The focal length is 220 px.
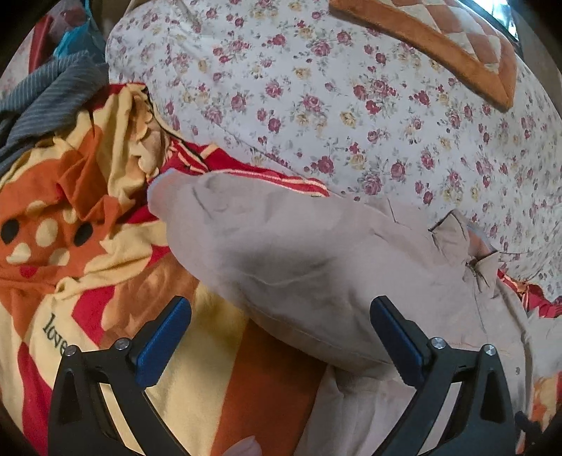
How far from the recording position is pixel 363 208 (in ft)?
0.66

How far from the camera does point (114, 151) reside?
0.711 feet

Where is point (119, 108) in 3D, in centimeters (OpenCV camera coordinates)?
(-25.4, -20.0, 22.4)

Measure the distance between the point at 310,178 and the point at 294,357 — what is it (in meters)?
0.23

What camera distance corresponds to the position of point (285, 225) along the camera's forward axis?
8.40 inches

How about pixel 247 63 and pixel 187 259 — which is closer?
pixel 187 259

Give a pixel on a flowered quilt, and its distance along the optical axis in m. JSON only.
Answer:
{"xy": [351, 105], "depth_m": 0.264}

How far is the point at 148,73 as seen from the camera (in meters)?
0.27

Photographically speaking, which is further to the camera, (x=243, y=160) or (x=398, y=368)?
(x=243, y=160)

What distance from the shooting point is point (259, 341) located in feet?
0.49

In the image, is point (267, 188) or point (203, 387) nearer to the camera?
point (203, 387)

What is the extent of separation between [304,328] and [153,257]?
0.14 meters

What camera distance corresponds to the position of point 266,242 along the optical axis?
193mm

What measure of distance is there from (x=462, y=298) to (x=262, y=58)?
1.529 feet

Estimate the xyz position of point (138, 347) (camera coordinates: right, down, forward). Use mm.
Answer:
(-55, 44, 62)

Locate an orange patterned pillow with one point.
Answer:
(439, 35)

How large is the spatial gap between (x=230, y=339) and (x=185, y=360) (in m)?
0.04

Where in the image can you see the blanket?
[70, 246]

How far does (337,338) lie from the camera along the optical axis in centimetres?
12.3

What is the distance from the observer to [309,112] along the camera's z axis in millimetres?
274
